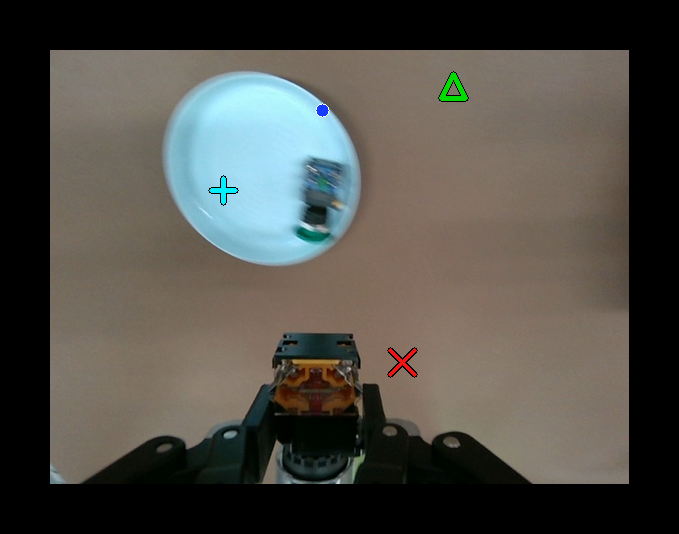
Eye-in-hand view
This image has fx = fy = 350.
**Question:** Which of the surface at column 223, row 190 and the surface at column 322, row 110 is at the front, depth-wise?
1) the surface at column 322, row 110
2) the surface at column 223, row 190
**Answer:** 1

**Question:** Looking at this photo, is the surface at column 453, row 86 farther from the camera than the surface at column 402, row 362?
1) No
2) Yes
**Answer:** 1

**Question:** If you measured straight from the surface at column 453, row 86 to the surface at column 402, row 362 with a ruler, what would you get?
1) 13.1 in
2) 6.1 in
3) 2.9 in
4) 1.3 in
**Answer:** 1

